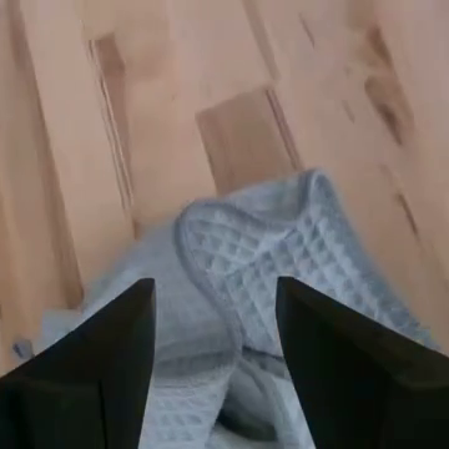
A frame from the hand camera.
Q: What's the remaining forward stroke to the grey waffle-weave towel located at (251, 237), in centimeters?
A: 6.5cm
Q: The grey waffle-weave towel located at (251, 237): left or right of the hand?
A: right
